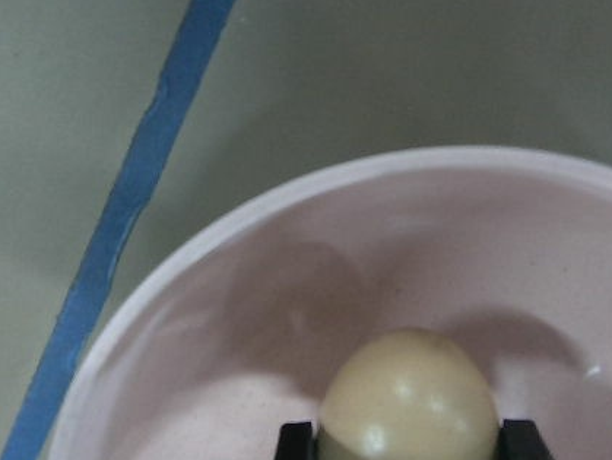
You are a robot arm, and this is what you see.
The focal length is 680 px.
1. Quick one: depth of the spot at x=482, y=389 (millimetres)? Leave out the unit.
161
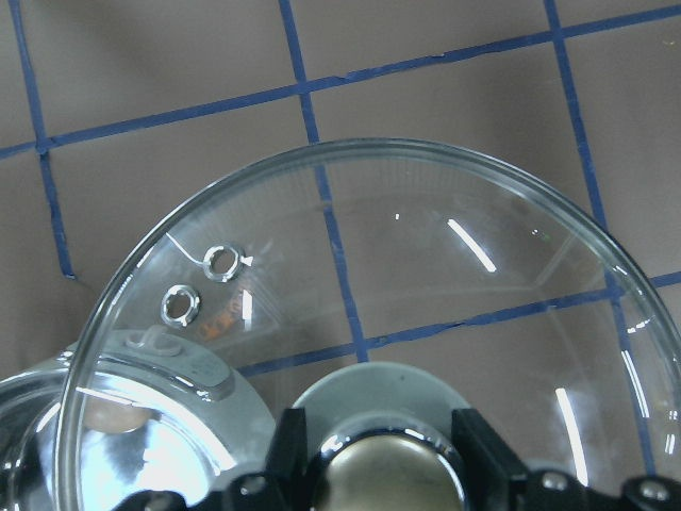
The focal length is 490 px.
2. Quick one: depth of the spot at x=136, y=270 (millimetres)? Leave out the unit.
206
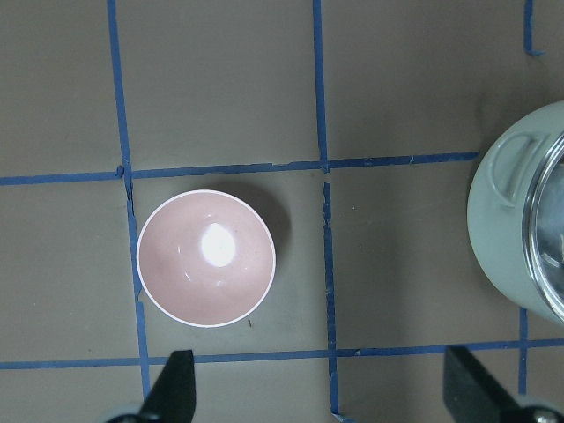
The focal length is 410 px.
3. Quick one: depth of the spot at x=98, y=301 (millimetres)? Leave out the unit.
513
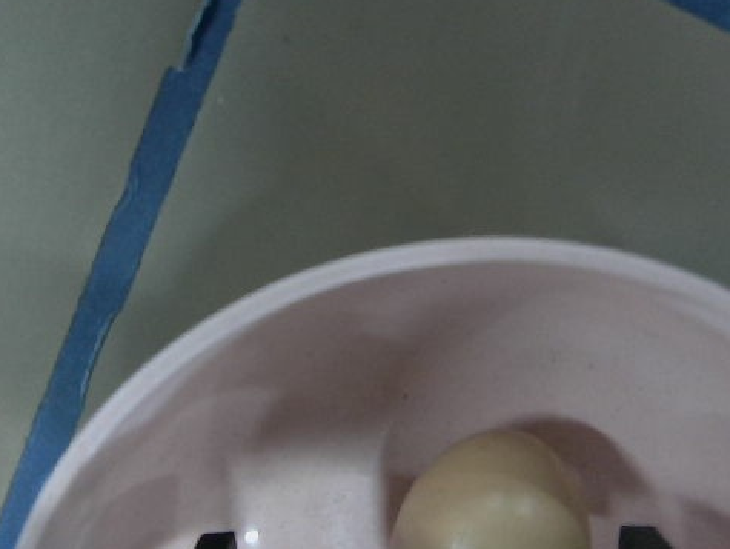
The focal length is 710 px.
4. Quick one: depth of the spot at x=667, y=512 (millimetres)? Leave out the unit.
165
